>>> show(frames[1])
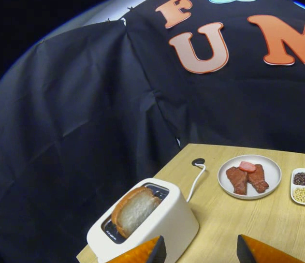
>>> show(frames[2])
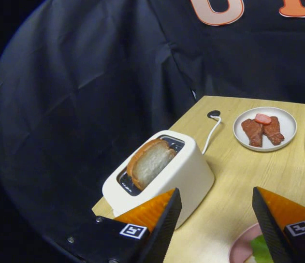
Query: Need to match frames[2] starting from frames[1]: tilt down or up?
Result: Down.
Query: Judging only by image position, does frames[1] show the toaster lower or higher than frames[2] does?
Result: Lower.
